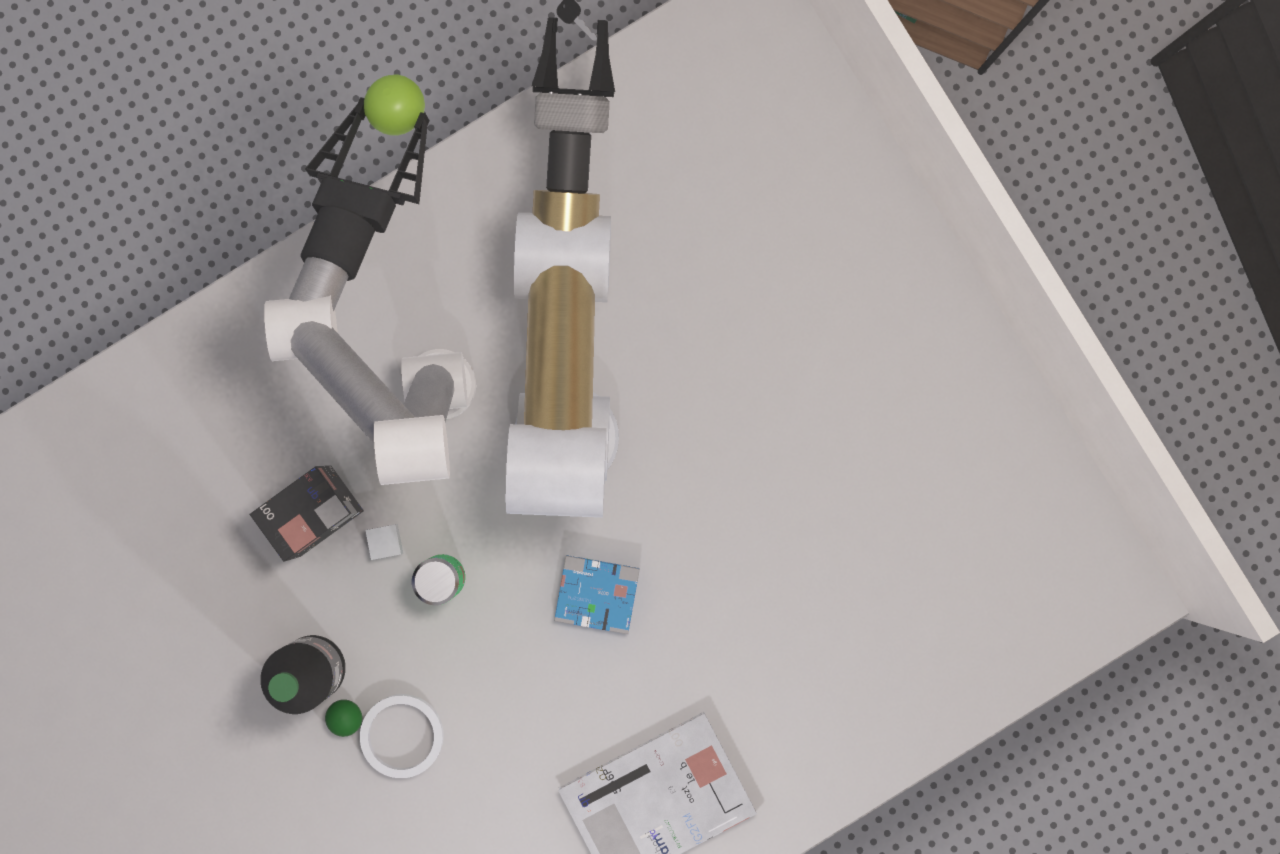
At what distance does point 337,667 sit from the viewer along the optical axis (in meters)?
3.47

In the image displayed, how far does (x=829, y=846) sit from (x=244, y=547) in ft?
3.50

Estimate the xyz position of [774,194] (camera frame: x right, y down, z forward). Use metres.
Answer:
(0.156, -0.269, 3.565)

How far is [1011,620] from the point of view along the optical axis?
3.56 m

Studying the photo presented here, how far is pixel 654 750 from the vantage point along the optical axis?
11.585 ft

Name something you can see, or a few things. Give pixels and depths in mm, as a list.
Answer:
- box (597, 594): 3533 mm

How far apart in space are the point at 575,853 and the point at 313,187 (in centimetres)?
112.3

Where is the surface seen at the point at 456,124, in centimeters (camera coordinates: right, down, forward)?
(-25.2, -41.5, 422.6)

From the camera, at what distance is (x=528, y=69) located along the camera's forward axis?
4227mm

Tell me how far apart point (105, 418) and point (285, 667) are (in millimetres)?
429

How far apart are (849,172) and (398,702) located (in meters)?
0.80

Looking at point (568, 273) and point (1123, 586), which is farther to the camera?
point (1123, 586)

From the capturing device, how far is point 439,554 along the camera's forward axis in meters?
3.55

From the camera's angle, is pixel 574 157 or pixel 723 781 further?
pixel 723 781

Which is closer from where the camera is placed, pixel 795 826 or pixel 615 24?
pixel 795 826

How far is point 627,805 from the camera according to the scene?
353.1cm

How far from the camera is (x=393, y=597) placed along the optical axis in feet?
11.68

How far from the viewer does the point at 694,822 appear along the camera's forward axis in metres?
3.53
